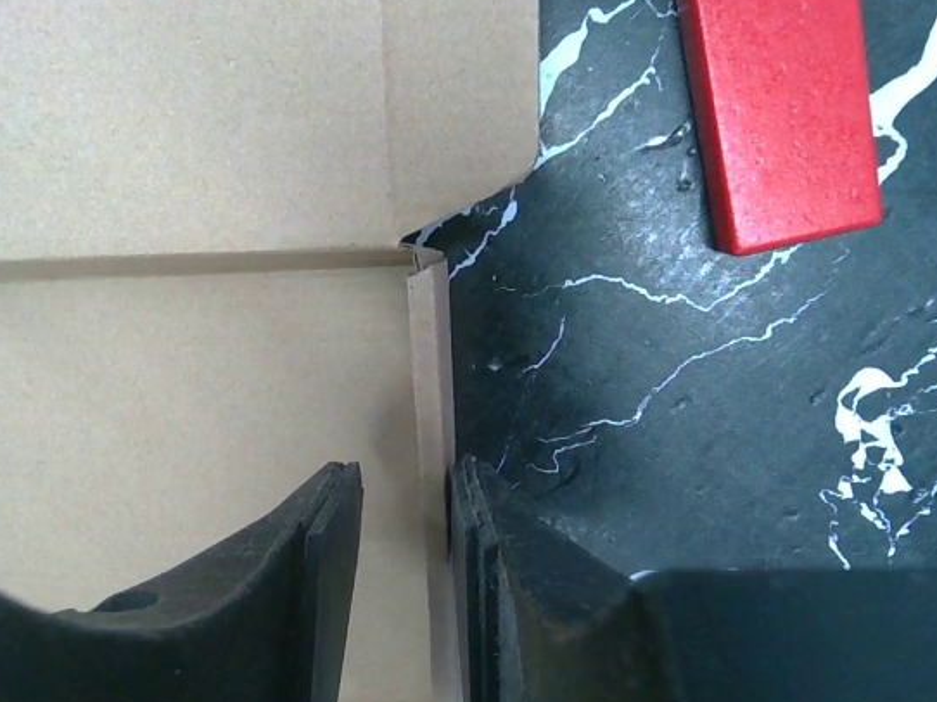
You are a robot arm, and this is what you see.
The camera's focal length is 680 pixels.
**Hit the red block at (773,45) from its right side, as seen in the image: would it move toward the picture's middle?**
yes

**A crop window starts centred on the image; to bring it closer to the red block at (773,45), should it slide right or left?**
right

